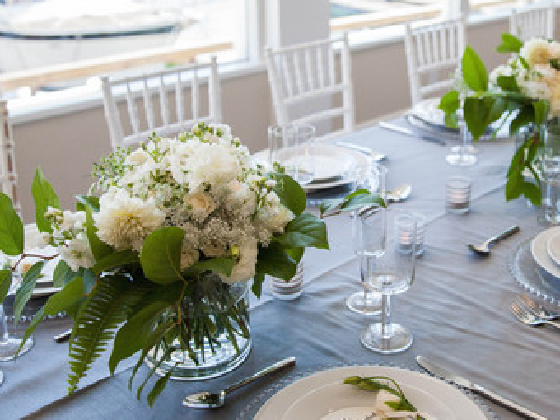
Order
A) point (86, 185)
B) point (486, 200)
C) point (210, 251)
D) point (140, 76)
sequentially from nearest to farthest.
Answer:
1. point (210, 251)
2. point (486, 200)
3. point (140, 76)
4. point (86, 185)

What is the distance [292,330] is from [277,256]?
209 mm

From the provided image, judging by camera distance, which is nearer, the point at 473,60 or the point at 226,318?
the point at 226,318

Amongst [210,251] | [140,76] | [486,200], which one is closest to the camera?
[210,251]

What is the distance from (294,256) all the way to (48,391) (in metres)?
0.40

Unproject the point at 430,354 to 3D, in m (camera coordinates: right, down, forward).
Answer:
(0.23, 0.22, 1.14)

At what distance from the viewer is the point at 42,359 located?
1.20 m

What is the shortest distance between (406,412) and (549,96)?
892mm

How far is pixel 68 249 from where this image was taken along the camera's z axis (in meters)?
1.02

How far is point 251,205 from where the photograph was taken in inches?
39.6

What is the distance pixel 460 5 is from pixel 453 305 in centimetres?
340

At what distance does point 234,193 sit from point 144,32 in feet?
8.15

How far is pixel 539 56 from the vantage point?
1.65 m

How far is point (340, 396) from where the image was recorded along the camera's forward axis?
1.02 metres

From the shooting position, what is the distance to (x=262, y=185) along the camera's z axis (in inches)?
40.5

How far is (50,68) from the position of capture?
3015 mm

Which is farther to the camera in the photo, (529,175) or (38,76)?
(38,76)

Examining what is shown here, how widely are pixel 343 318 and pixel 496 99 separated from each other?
726mm

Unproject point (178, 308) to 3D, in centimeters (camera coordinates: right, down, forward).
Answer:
(-13, 13, 102)

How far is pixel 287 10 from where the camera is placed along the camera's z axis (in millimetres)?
3422

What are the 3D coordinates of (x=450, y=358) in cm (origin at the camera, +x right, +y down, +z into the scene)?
(26, 23, 113)

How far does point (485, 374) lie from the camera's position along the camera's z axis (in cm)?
109

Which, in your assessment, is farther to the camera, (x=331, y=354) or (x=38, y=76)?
(x=38, y=76)
